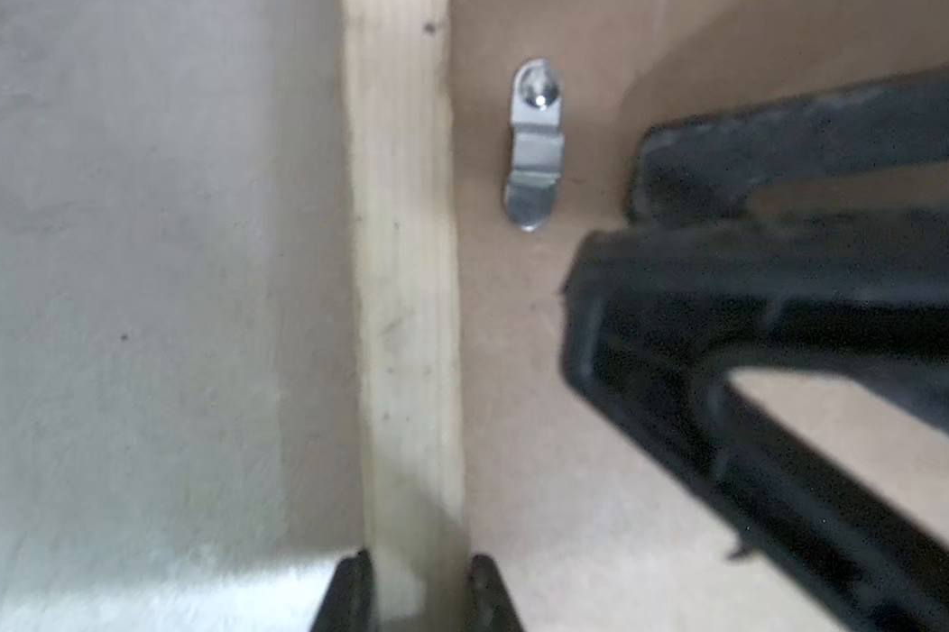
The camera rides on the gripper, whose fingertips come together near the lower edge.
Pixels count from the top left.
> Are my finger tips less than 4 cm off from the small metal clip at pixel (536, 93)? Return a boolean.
false
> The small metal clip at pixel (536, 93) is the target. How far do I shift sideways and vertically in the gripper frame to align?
2.1 cm right, 6.4 cm up
